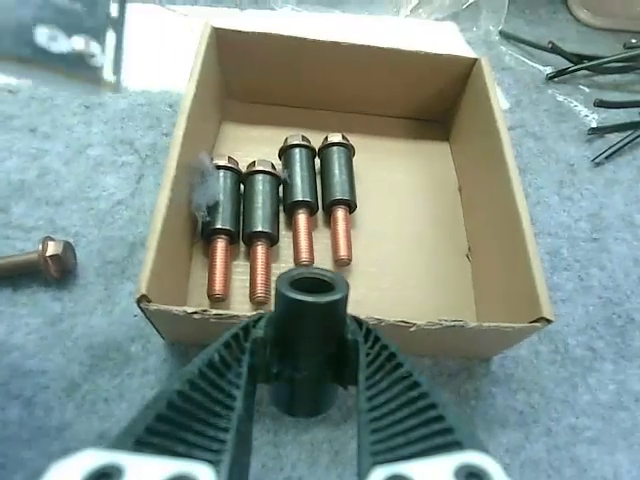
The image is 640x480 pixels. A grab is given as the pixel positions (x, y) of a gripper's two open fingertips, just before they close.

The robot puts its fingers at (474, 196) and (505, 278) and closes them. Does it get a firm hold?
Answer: No

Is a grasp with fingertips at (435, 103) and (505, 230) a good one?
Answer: No

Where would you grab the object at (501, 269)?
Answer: [[269, 144], [310, 285]]

